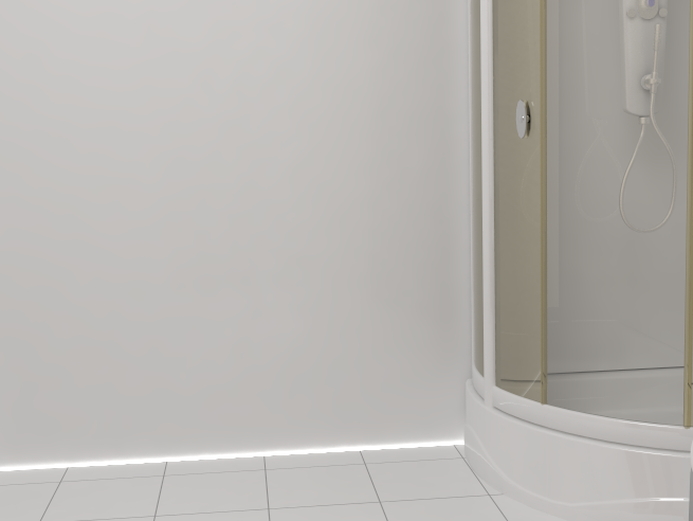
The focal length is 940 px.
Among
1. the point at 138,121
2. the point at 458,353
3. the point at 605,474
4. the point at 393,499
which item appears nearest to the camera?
the point at 605,474

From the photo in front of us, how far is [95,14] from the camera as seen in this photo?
300 cm

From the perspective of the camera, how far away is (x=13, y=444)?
10.3 ft

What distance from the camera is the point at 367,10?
3.10 meters

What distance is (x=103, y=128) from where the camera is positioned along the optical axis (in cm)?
305

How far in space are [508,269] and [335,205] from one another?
67cm

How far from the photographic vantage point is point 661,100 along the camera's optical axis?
3044 millimetres

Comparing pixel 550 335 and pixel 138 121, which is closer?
pixel 138 121

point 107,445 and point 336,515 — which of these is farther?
point 107,445

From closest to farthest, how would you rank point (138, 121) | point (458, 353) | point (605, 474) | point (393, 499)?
point (605, 474) < point (393, 499) < point (138, 121) < point (458, 353)

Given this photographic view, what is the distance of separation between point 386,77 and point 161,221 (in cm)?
89

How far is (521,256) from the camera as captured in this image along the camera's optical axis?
2743 mm

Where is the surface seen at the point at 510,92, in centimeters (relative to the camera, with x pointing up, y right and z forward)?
(48, 47, 272)

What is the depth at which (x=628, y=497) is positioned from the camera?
8.36 feet

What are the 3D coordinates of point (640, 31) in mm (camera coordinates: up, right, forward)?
(727, 932, 2996)

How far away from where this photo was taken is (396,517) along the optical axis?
270cm

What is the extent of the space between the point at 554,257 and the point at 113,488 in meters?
1.66

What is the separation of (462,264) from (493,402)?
0.54m

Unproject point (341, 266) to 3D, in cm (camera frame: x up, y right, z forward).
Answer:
(-2, -2, 320)

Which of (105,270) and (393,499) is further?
(105,270)

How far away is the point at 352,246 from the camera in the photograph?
320 centimetres

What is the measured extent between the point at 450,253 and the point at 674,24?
108 centimetres

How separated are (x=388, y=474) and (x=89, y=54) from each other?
167 cm
